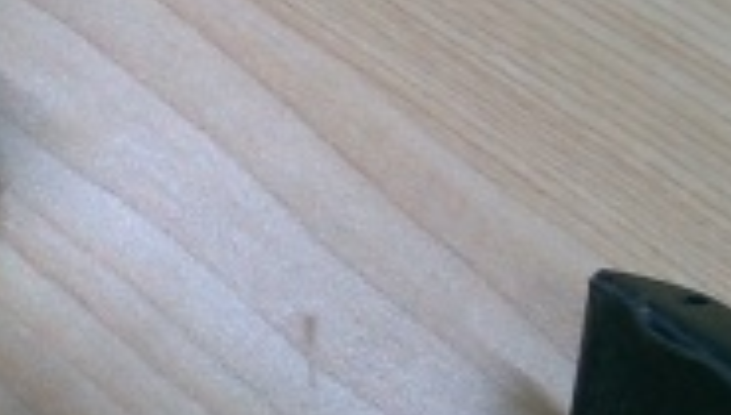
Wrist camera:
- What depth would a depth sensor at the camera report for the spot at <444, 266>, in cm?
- roughly 12 cm
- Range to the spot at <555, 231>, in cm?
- roughly 13 cm
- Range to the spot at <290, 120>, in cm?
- roughly 13 cm
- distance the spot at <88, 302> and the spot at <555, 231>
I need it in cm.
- roughly 6 cm
